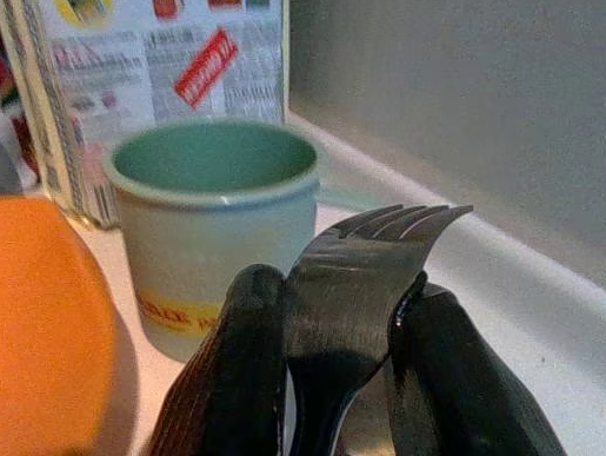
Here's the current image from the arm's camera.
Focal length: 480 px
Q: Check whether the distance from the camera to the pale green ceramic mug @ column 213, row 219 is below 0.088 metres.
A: No.
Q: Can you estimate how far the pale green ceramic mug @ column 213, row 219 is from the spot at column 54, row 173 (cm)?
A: Roughly 16.2 centimetres.
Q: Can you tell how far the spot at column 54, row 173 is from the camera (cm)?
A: Roughly 26.9 centimetres.
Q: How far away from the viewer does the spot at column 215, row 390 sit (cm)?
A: Roughly 6.3 centimetres.
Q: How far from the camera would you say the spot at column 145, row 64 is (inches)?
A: Roughly 9.5 inches.
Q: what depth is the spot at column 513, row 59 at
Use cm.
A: Roughly 20.8 centimetres.
